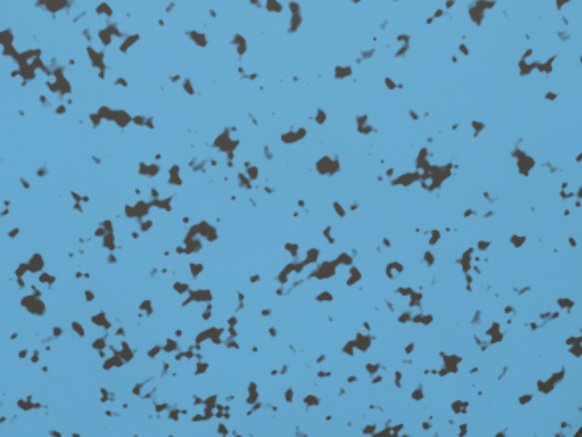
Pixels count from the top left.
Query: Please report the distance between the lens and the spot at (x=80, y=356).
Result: about 14.3 cm
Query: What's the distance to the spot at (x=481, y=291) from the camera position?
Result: about 15.3 cm
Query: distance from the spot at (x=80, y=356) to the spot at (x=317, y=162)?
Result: about 6.3 cm
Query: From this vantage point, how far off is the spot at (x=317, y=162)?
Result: about 14.6 cm
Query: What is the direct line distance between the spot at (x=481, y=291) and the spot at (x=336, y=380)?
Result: about 3.6 cm
